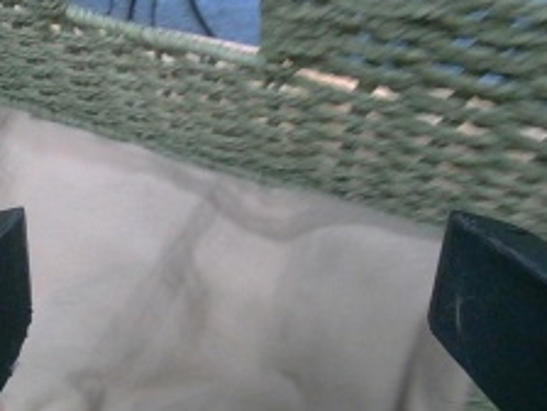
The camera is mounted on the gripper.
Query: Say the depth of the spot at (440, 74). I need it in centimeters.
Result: 15.8
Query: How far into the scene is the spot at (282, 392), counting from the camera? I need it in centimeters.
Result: 14.7
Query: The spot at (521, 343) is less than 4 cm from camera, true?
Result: no
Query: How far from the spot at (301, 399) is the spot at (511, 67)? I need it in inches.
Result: 4.0
